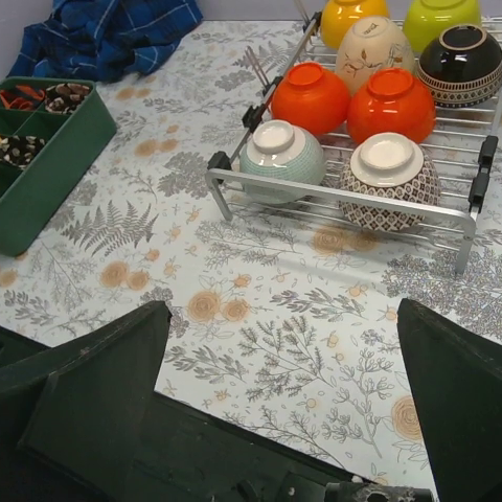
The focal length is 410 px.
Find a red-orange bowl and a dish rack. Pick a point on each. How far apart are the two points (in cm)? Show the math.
Red-orange bowl: pixel (312, 98), depth ≈ 51.0 cm
Dish rack: pixel (460, 145), depth ≈ 53.6 cm
Difference across the image ≈ 20.3 cm
Depth difference = 53.6 − 51.0 = 2.6 cm
Distance = √(difference across the image² + depth difference²) = √(20.3² + 2.6²) = 20.5 cm
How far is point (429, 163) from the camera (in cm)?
42.2
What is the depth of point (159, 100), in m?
0.738
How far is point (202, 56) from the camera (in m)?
0.785
